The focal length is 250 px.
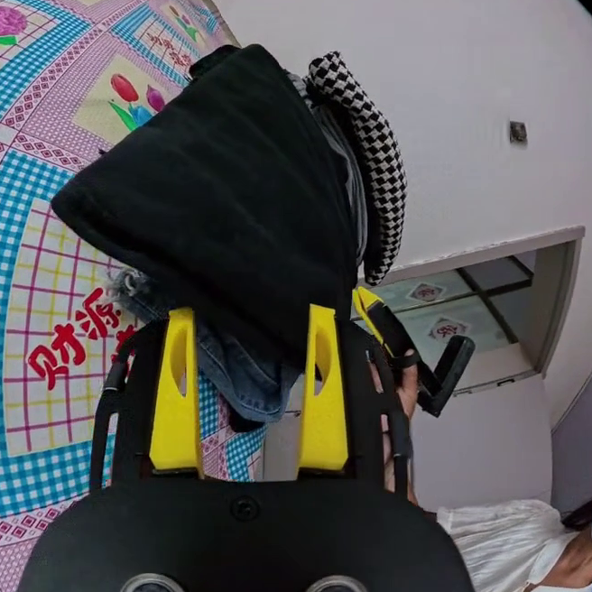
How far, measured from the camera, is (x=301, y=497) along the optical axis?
0.150 ft

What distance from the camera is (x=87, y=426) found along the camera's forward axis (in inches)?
4.92

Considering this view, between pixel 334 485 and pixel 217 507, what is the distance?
27 millimetres

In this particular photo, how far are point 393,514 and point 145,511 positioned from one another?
0.185ft

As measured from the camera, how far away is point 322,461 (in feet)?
0.206

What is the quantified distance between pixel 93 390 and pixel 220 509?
0.549ft

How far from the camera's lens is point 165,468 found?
53 mm

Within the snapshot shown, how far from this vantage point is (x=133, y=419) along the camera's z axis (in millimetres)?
62

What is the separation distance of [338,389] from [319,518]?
0.046 meters

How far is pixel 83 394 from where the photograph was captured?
13.1 cm

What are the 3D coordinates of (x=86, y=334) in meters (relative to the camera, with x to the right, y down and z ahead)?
(-0.157, 0.027, 0.148)

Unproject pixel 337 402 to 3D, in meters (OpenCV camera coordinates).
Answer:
(0.015, 0.035, 0.080)

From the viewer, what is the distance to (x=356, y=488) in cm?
4.9

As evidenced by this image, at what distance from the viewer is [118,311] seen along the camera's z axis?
7.19 inches

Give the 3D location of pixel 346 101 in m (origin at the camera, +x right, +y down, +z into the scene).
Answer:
(0.098, -0.334, 0.369)

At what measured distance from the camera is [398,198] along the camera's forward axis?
491mm

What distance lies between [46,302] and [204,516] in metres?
0.183
